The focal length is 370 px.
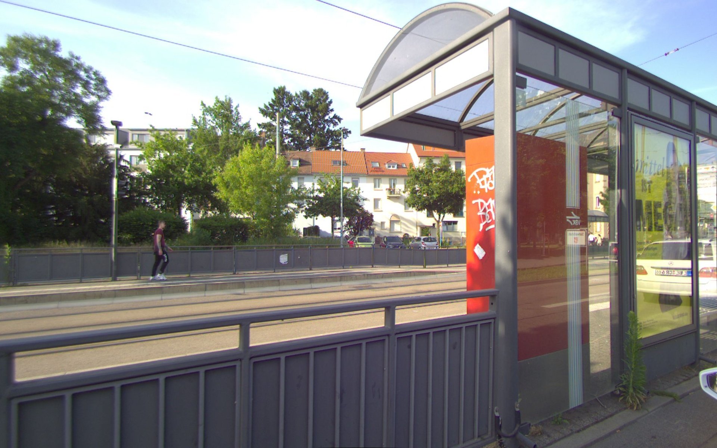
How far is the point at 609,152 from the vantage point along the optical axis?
3.00 m

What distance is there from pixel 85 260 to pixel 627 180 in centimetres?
1283

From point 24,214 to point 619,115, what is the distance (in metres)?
27.6

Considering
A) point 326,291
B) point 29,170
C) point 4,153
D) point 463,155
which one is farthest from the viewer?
point 29,170

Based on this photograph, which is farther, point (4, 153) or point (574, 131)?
point (4, 153)

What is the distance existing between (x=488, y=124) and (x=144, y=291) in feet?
30.6

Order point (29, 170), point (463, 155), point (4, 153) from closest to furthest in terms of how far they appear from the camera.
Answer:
point (463, 155) < point (4, 153) < point (29, 170)

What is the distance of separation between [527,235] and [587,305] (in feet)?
16.1

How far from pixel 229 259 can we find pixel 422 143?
33.8 feet

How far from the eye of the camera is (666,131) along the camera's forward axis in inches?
134

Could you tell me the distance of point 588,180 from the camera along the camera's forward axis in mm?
2843

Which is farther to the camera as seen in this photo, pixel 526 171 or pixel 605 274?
pixel 605 274

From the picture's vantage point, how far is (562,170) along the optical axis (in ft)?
8.62

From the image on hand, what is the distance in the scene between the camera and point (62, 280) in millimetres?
10288

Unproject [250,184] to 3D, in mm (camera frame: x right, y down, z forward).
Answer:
(-7762, -2856, 25698)

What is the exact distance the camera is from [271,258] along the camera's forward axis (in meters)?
13.6

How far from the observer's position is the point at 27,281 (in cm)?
1018

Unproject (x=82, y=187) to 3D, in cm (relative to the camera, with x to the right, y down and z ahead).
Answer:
(-1764, -240, 2329)

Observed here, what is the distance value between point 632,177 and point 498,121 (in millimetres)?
1612

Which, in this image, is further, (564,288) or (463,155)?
(564,288)

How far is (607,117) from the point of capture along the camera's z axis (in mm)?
2957

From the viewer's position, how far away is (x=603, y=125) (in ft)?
9.89

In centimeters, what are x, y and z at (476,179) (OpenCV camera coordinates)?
(86, -34, 274)
